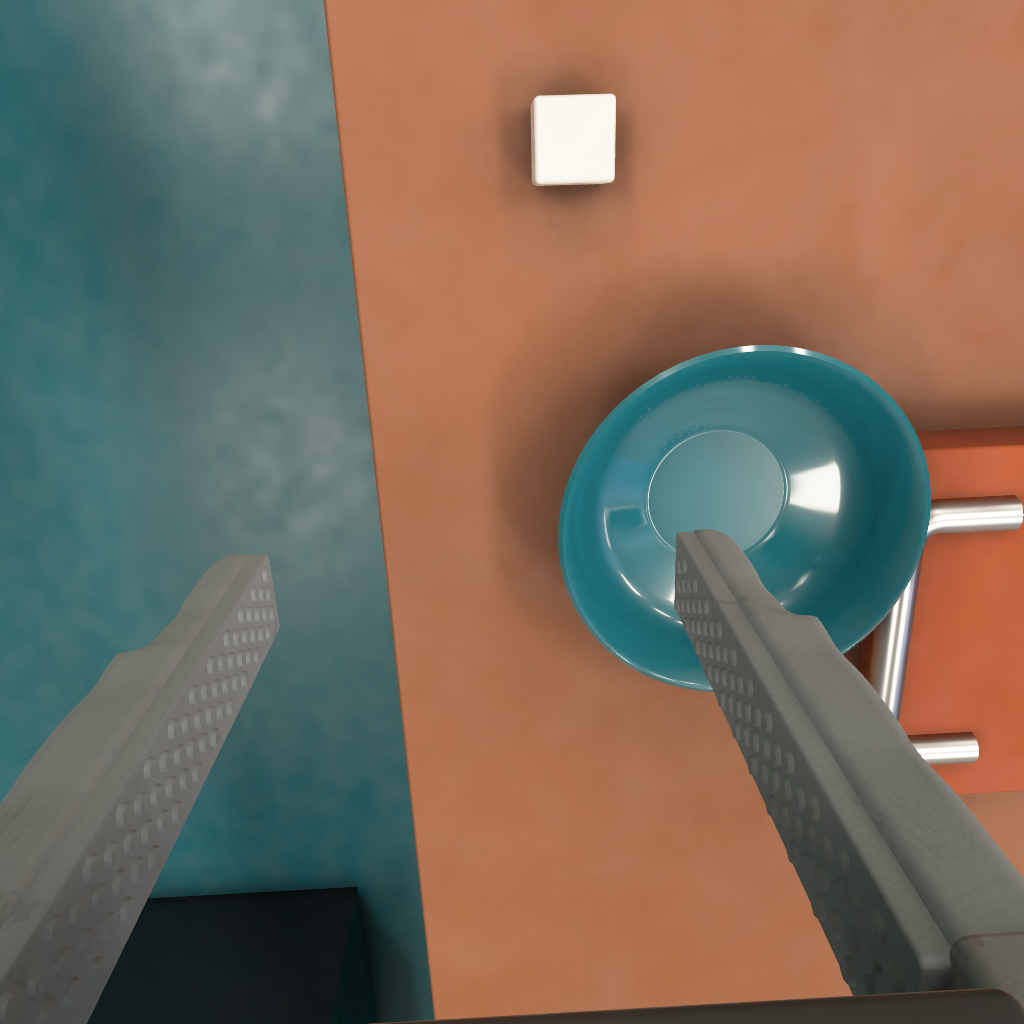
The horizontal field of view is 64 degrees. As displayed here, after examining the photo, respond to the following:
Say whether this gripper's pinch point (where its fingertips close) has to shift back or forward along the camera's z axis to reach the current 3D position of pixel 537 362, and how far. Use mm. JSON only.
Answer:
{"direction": "forward", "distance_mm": 188}

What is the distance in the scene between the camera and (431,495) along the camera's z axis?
376 mm

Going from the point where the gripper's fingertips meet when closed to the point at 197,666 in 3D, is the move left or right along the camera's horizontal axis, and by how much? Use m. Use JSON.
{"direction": "left", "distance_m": 0.040}

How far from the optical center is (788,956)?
0.483 metres

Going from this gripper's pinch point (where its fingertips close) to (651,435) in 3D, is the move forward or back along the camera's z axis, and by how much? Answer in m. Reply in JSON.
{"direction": "forward", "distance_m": 0.188}

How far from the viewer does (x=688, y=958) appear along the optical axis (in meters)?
0.481

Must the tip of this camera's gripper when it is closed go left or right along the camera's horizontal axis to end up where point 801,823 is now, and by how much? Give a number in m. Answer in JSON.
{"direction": "right", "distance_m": 0.043}

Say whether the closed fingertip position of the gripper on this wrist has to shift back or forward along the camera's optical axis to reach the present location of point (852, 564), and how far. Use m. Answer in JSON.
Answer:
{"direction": "forward", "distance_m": 0.197}

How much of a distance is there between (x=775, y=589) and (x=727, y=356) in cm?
12.6

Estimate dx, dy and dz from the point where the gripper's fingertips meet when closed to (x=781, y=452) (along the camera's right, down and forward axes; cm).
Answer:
(12.6, -4.0, 19.7)

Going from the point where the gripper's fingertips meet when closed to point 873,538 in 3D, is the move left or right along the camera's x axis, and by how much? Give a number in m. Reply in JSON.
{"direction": "right", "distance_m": 0.164}

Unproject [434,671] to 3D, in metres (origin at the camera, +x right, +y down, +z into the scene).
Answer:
(-0.038, 0.079, 0.408)

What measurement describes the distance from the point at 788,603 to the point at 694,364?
0.439 feet

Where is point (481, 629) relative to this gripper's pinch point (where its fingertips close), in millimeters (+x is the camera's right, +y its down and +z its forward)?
(-7, 43, 233)

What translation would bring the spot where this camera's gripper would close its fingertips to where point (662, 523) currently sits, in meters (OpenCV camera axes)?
(0.076, -0.009, 0.209)

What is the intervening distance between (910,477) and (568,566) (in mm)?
141

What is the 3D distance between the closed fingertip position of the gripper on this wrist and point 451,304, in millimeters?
206

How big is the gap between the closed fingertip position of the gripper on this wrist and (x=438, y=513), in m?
0.213

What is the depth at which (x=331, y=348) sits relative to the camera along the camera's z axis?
112.2 centimetres

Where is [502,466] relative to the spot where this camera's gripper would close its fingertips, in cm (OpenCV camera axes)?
(0.3, -3.4, 20.4)
